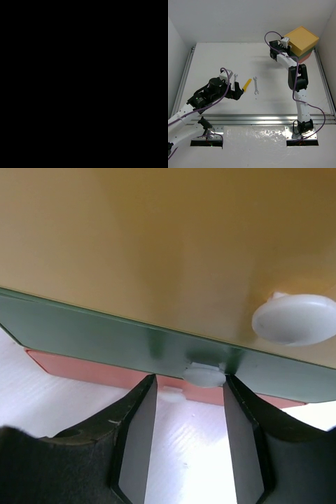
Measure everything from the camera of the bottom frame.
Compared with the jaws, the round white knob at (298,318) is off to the right.
